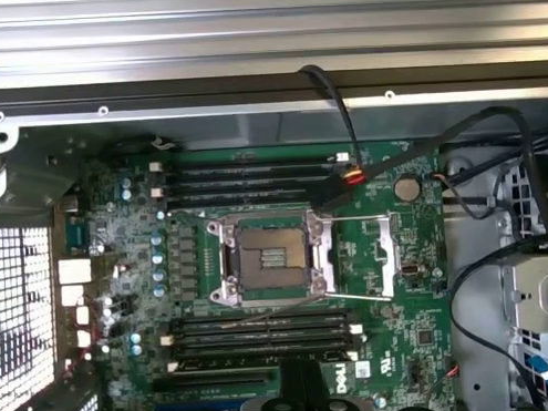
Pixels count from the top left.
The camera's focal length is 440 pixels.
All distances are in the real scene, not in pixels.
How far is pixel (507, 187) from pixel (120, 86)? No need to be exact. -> Around 33 centimeters.
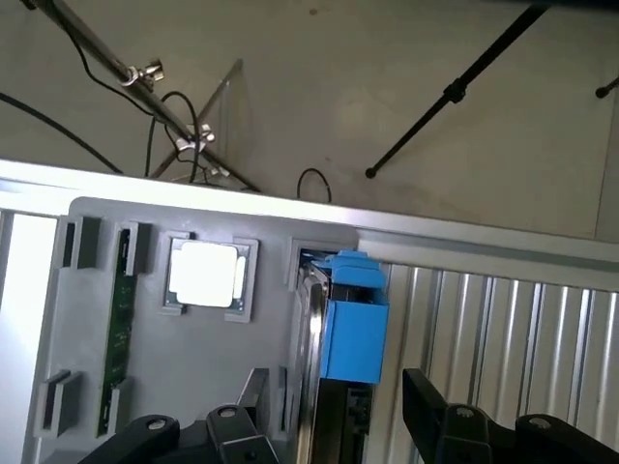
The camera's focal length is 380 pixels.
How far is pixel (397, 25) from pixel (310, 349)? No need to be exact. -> Around 124 centimeters.
